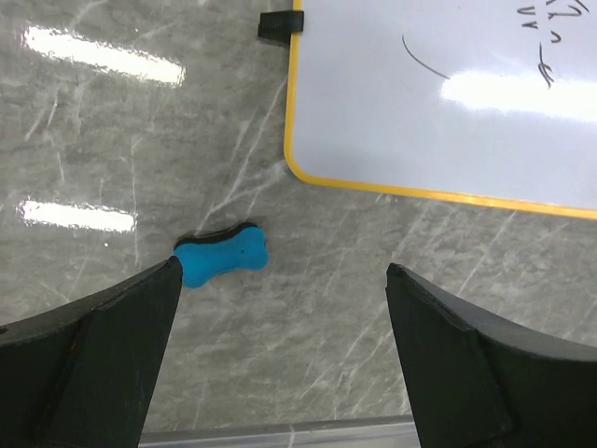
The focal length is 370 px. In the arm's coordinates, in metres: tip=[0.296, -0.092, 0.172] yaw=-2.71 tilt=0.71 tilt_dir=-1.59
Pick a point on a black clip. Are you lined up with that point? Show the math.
Black clip: at (276, 25)
Going straight down, the gripper lands at: (222, 200)
Error right in the picture ~ 0.036 m
Error up in the picture ~ 0.124 m
Picture right, in the arm's axes = (cos(yaw), sin(yaw)) = (cos(-2.71), sin(-2.71)) = (-0.908, -0.418)
Picture up, in the arm's axes = (-sin(yaw), cos(yaw)) = (0.418, -0.908)
Move = error right * picture right + error up * picture up = 0.036 * (-0.908, -0.418) + 0.124 * (0.418, -0.908) = (0.019, -0.128) m
Goal = tip + move = (0.296, -0.092) + (0.019, -0.128) = (0.315, -0.220) m
Distance to move = sqrt(0.019**2 + (-0.128)**2) = 0.129 m
Lined up (within 0.02 m)? 0.129 >= 0.02, so no
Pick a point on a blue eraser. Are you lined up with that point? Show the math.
Blue eraser: at (210, 256)
Going straight down, the gripper lands at: (222, 200)
Error right in the picture ~ -0.014 m
Error up in the picture ~ -0.040 m
Picture right, in the arm's axes = (cos(yaw), sin(yaw)) = (cos(-2.71), sin(-2.71)) = (-0.908, -0.418)
Picture up, in the arm's axes = (-sin(yaw), cos(yaw)) = (0.418, -0.908)
Move = error right * picture right + error up * picture up = -0.014 * (-0.908, -0.418) + (-0.040) * (0.418, -0.908) = (-0.004, 0.042) m
Goal = tip + move = (0.296, -0.092) + (-0.004, 0.042) = (0.292, -0.050) m
Distance to move = sqrt((-0.004)**2 + 0.042**2) = 0.042 m
Lined up (within 0.02 m)? 0.042 >= 0.02, so no
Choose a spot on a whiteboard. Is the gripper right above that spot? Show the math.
Whiteboard: at (463, 100)
Going straight down, the gripper lands at: (222, 200)
Error right in the picture ~ 0.137 m
Error up in the picture ~ 0.075 m
Picture right, in the arm's axes = (cos(yaw), sin(yaw)) = (cos(-2.71), sin(-2.71)) = (-0.908, -0.418)
Picture up, in the arm's axes = (-sin(yaw), cos(yaw)) = (0.418, -0.908)
Move = error right * picture right + error up * picture up = 0.137 * (-0.908, -0.418) + 0.075 * (0.418, -0.908) = (-0.093, -0.125) m
Goal = tip + move = (0.296, -0.092) + (-0.093, -0.125) = (0.203, -0.217) m
Distance to move = sqrt((-0.093)**2 + (-0.125)**2) = 0.156 m
Lined up (within 0.02 m)? 0.156 >= 0.02, so no
